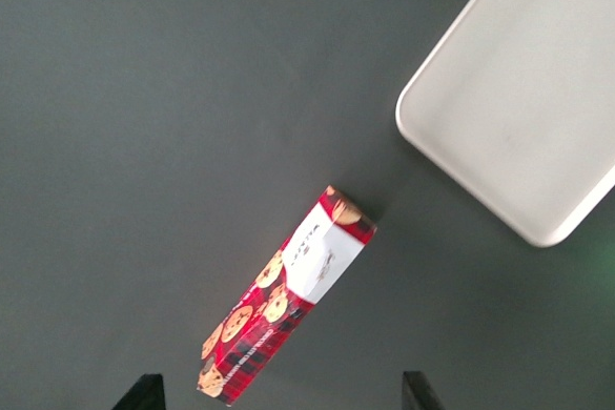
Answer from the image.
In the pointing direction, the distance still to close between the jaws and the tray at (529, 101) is 30.7 centimetres.
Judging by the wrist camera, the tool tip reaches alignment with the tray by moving up.
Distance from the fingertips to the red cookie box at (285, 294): 23.6 centimetres.
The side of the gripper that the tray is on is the right.
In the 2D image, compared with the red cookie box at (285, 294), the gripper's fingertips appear lower.
